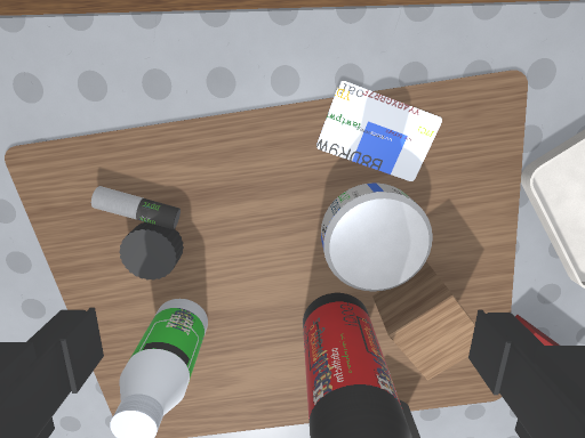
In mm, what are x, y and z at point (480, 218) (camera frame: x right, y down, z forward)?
(161, 0, 309)

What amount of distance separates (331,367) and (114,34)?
28.2 centimetres

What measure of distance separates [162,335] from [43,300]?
0.14 m

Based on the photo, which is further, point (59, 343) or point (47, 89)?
point (47, 89)

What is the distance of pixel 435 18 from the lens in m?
0.26

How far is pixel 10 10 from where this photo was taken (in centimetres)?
86.3

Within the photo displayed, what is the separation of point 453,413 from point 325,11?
0.41 m

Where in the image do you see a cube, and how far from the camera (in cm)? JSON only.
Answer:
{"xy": [426, 322], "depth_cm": 27.6}

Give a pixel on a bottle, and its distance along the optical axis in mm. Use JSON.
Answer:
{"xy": [347, 373], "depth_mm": 239}

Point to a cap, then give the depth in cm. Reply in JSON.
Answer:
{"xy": [151, 251], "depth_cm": 29.2}

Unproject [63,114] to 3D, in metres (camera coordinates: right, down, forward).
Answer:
(-0.177, -0.081, 0.278)

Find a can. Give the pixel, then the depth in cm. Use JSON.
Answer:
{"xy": [375, 237], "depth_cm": 27.6}

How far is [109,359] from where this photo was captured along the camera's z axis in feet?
1.17

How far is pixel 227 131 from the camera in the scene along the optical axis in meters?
0.28

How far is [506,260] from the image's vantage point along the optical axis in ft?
1.06

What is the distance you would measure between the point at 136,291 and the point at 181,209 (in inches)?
3.66

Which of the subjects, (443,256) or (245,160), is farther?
(443,256)

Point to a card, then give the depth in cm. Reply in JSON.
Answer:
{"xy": [377, 131], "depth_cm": 28.2}

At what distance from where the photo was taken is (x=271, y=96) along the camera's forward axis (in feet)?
0.90

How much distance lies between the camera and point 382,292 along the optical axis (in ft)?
1.08

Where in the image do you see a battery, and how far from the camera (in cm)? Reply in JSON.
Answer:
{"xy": [135, 208], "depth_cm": 28.4}

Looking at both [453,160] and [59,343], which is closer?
[59,343]

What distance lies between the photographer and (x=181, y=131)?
281 millimetres
